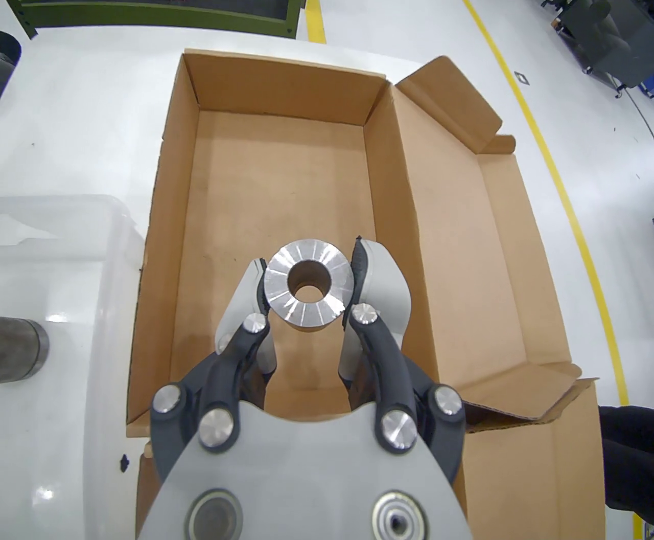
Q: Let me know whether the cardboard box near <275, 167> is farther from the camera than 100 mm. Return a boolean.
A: True
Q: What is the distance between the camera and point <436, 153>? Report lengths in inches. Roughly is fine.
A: 11
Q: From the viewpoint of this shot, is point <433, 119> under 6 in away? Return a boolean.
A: False
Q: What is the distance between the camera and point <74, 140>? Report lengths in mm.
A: 248
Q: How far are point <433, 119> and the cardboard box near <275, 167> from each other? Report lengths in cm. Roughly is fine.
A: 21
